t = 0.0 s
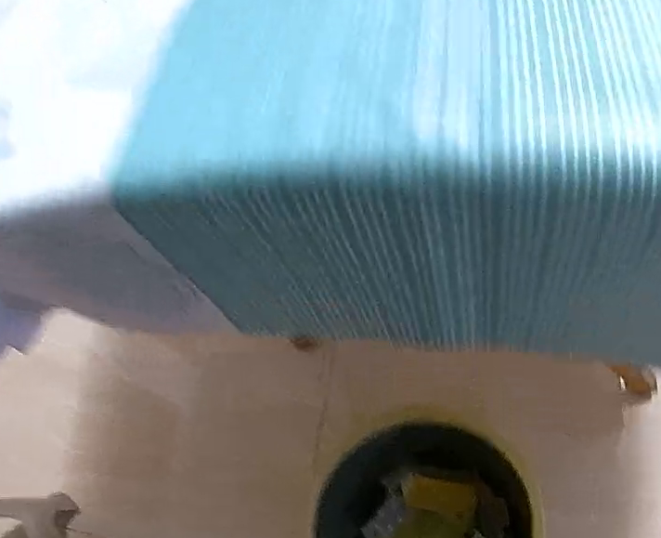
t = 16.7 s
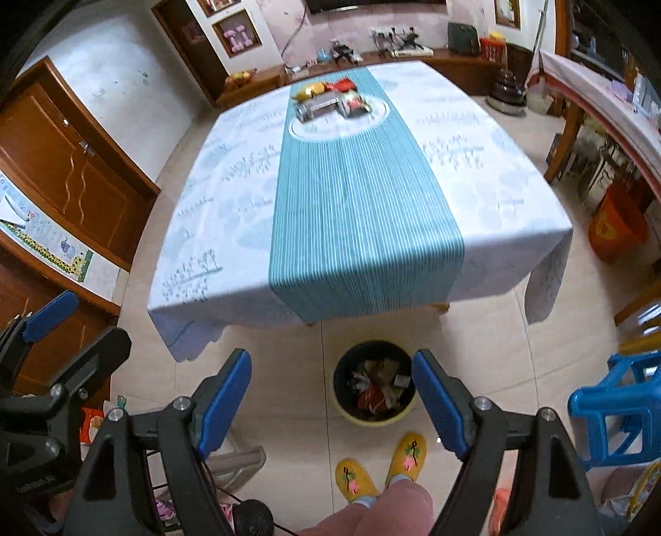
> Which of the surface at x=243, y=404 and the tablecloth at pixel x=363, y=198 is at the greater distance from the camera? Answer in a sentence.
That's the surface at x=243, y=404.
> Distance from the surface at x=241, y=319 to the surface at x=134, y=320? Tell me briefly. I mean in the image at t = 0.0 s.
Looks like 7 centimeters.
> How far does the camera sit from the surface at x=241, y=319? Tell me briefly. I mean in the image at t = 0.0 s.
About 27 centimeters from the camera.
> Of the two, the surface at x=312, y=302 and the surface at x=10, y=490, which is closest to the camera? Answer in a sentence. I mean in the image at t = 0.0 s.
I'd say the surface at x=312, y=302.
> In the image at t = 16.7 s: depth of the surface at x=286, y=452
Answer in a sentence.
It's roughly 76 centimeters from the lens.
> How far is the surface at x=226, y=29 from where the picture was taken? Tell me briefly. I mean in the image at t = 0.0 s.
21 centimeters.
